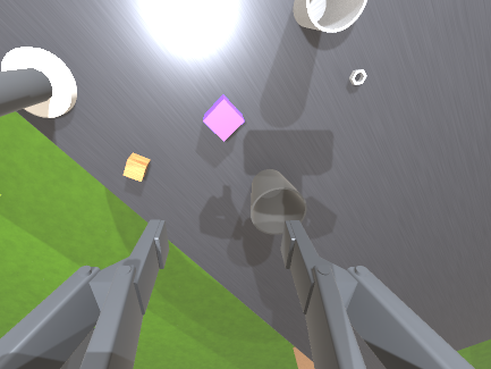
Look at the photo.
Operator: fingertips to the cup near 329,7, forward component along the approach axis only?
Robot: The axial distance from the jaws to the cup near 329,7 is 30.3 cm.
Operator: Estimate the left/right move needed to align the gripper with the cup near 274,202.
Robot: The left/right displacement of the cup near 274,202 relative to the tool tip is 8.9 cm to the right.
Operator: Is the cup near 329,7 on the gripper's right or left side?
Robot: Relative to the end effector, the cup near 329,7 falls on the right.
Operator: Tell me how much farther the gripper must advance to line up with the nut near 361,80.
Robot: For the fingertips to be even with the nut near 361,80, the arm must advance 31.3 cm.
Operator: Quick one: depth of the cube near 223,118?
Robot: The image puts the cube near 223,118 at a depth of 36.8 cm.
